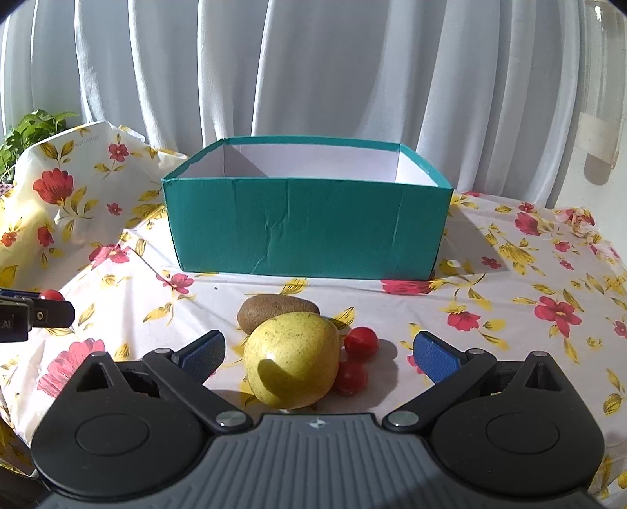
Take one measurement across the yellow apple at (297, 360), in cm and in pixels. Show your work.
Actual span ≈ 6.2 cm
Endpoints: (242, 360), (339, 360)
Apparent span = 339 - 242 = 97 px
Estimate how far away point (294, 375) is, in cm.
16.0
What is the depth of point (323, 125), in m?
0.54
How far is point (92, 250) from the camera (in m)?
0.33
